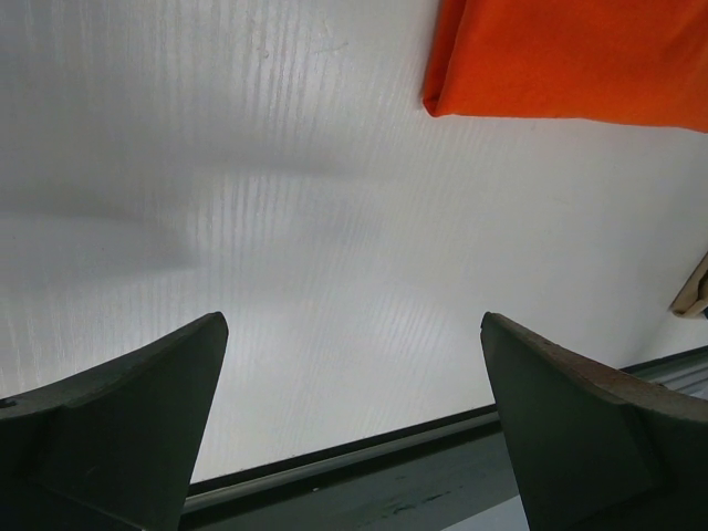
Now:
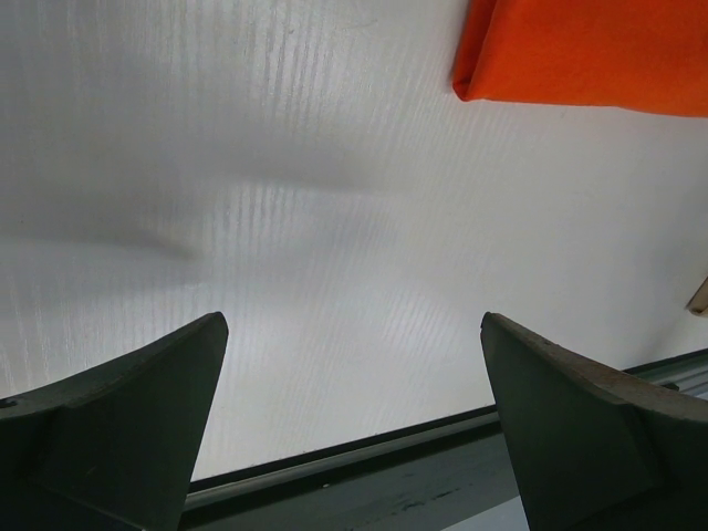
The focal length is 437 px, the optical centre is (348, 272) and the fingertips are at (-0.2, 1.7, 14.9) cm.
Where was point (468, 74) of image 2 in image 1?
[436, 92]
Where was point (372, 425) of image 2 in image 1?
[360, 428]
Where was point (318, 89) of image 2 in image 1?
[294, 106]
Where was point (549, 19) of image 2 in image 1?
[510, 40]
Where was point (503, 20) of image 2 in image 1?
[466, 43]
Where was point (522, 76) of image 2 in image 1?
[488, 93]
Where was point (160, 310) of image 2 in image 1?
[148, 299]
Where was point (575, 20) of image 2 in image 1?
[536, 40]
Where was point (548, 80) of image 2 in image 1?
[513, 95]
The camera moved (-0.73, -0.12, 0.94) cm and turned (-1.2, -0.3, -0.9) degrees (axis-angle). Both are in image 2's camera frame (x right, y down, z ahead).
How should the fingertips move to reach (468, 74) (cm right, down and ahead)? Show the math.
Match in image 1: (436, 92)
Lens distortion: small
Without the rotation = (436, 92) rotated by (1.2, 0.3, 0.9) degrees = (442, 82)
Shift in x = 442 - 468 = -26 px
Pixels from centre = 442 - 348 = 94 px
Depth = (focal length × move right - pixels from centre × move ahead) / shift = (437 × (-0.73) - 94 × 0.94) / (-26) = (-319.01 - 88.36) / (-26) = -407.37 / (-26) = 15.7 cm
Right of the camera = (x - centre x) × depth / focal length = (468 - 348) × 15.7 / 437 = 4.3 cm
Down from the camera = (y - centre y) × depth / focal length = (74 - 272) × 15.7 / 437 = -7.1 cm
Offset = (right, down, depth) - fingertips = (4.3, -7.1, 15.7) - (-0.2, 1.7, 14.9) = (4.5, -8.8, 0.8) cm
Would closing now pinch that exact spot? no
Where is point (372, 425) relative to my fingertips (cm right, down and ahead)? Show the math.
Match in image 1: (360, 428)
Lens distortion: small
Without the rotation = (360, 428) rotated by (1.2, 0.3, 0.9) degrees = (360, 418)
Shift in x = 360 - 372 = -12 px
Pixels from centre = 360 - 348 = 12 px
Depth = (focal length × move right - pixels from centre × move ahead) / shift = (437 × (-0.73) - 12 × 0.94) / (-12) = (-319.01 - 11.28) / (-12) = -330.29 / (-12) = 27.5 cm
Right of the camera = (x - centre x) × depth / focal length = (372 - 348) × 27.5 / 437 = 1.5 cm
Down from the camera = (y - centre y) × depth / focal length = (425 - 272) × 27.5 / 437 = 9.6 cm
Offset = (right, down, depth) - fingertips = (1.5, 9.6, 27.5) - (-0.2, 1.7, 14.9) = (1.7, 7.9, 12.6) cm
Would closing now pinch that exact spot? no
